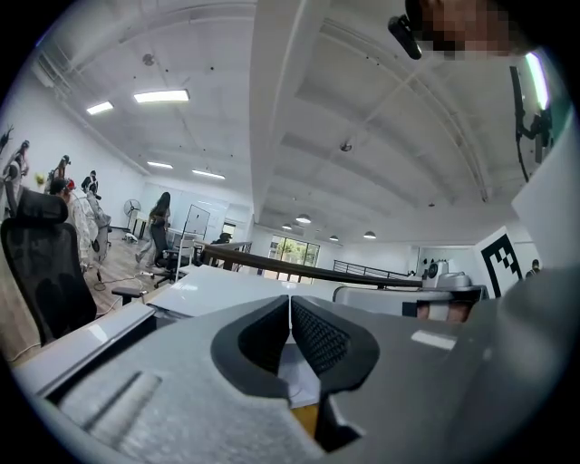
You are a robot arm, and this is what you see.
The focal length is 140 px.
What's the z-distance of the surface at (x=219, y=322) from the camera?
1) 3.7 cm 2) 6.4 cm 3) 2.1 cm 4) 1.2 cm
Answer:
2
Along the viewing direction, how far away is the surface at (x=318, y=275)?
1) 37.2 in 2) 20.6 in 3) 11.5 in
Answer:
1
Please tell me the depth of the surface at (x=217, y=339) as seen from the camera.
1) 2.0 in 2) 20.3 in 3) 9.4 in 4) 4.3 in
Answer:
1
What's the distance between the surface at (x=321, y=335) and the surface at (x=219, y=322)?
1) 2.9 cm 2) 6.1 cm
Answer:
2
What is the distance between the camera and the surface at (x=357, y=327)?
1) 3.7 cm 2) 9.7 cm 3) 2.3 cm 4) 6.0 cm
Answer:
4
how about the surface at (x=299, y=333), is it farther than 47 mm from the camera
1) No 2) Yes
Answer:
2
